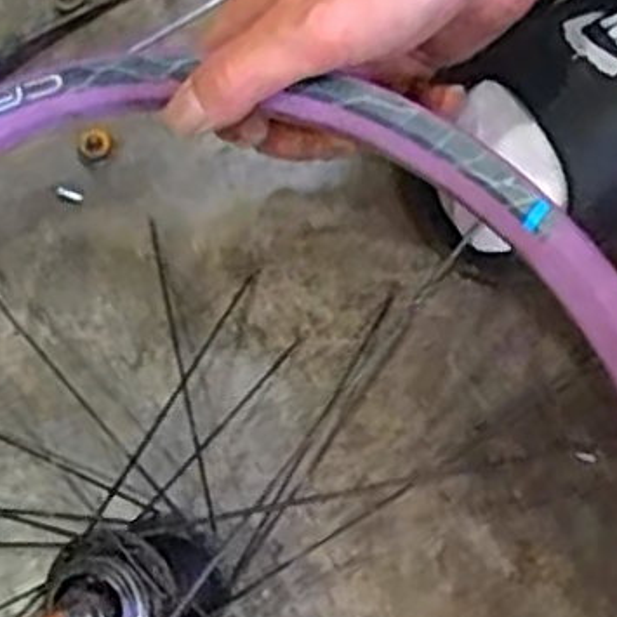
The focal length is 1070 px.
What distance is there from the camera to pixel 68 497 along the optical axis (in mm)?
481

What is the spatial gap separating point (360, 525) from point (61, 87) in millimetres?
228

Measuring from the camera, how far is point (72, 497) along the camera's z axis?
1.576 feet

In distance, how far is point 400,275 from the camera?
0.518 meters

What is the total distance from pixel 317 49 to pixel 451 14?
0.048 m

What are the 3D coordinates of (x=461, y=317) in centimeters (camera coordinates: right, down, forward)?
(7.1, 0.4, 51.1)

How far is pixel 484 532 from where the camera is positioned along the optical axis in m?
0.482

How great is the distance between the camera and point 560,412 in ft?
1.639

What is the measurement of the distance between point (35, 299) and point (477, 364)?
0.687 ft

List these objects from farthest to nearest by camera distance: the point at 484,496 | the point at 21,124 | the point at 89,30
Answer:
the point at 89,30, the point at 484,496, the point at 21,124

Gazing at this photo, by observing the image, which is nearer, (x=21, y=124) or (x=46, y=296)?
(x=21, y=124)

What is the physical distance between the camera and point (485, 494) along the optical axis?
48.7cm

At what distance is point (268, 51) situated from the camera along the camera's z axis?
36.3 centimetres

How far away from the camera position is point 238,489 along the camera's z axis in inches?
19.06

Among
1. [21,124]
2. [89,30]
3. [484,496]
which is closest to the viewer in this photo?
[21,124]

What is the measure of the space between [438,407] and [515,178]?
17.3 centimetres

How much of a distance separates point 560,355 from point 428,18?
0.665ft

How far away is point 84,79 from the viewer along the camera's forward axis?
40.8cm

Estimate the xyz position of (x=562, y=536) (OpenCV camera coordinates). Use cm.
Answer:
(11.2, 10.1, 48.4)

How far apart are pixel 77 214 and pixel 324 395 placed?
0.487ft

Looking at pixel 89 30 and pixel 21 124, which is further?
pixel 89 30

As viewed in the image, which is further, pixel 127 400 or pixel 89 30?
pixel 89 30

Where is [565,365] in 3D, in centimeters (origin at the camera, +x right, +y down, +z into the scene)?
(11.8, 2.7, 50.5)
